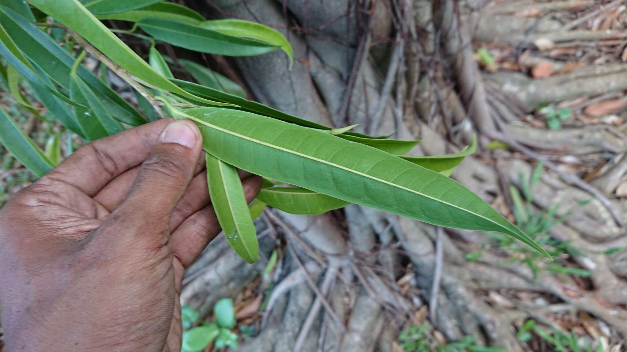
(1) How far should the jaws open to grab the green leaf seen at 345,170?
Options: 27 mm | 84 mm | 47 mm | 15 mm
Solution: 27 mm
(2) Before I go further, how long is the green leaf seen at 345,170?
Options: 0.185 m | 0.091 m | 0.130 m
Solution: 0.185 m
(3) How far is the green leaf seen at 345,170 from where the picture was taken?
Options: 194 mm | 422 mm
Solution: 194 mm
